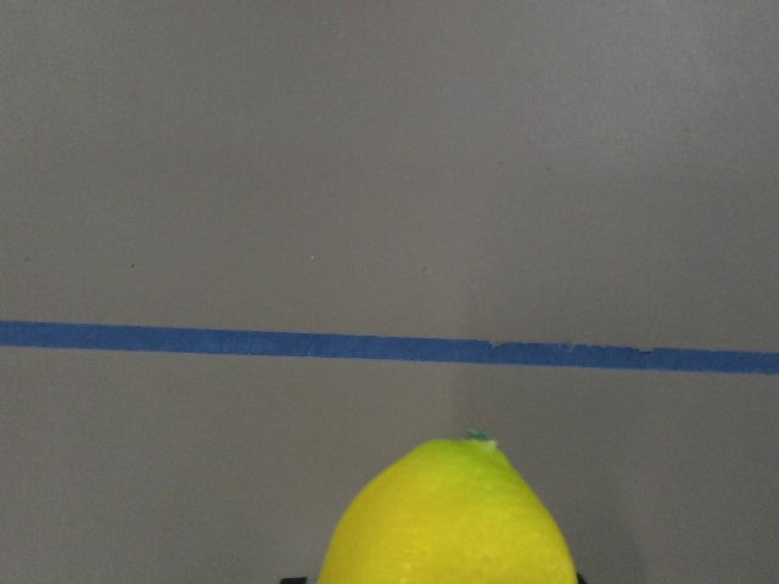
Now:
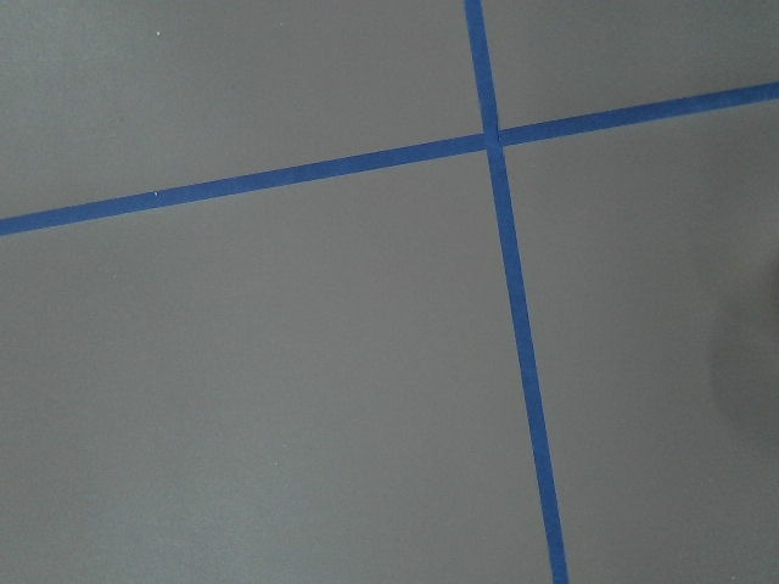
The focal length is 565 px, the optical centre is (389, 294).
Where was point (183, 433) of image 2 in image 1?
out of view
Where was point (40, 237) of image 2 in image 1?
out of view
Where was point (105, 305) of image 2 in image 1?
out of view
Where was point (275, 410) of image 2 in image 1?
out of view
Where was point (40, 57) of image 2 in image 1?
out of view
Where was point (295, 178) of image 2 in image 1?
out of view
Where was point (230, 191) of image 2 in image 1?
out of view
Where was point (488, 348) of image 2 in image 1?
out of view
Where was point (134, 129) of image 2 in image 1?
out of view
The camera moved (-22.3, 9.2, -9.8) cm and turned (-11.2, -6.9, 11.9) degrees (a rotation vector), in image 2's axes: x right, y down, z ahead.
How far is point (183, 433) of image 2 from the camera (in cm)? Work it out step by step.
In image 1: out of view, so can't triangulate
Estimated depth: about 36.4 cm
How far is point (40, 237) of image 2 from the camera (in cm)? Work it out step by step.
In image 1: out of view, so can't triangulate
Estimated depth: about 35.7 cm
